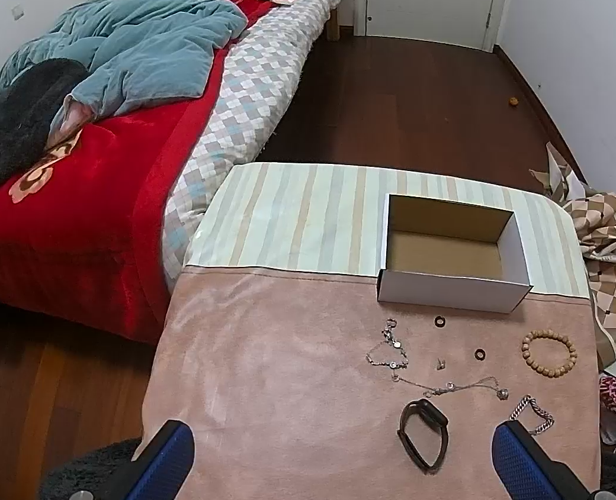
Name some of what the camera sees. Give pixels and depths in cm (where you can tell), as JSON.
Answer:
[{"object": "wooden bead bracelet", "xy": [548, 352]}, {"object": "silver chain bracelet", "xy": [533, 415]}, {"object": "silver charm bracelet", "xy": [387, 347]}, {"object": "open white cardboard box", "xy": [449, 290], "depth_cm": 40.0}, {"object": "pink cloth", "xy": [278, 389], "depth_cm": 38.2}, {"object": "black band", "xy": [423, 436]}]

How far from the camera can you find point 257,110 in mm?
735

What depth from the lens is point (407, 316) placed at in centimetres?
42.5

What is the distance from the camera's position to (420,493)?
298 mm

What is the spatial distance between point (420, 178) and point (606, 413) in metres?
0.711

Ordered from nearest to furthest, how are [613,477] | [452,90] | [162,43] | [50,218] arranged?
[613,477] < [50,218] < [162,43] < [452,90]

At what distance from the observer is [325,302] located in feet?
1.465

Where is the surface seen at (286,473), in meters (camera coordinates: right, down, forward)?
(-0.027, 0.229, 0.324)

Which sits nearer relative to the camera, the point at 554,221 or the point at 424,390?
the point at 424,390

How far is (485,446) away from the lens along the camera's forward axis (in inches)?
12.53

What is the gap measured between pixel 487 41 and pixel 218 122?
88.15 inches

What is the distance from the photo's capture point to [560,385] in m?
0.348

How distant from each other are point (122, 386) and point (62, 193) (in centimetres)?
54.6

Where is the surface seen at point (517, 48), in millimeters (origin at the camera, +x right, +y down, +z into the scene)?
(1188, -1295, 1684)

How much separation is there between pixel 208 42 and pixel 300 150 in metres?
0.634

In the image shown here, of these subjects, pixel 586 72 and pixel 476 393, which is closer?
pixel 476 393

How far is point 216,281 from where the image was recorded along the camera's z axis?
477mm

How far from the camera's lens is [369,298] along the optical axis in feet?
1.459
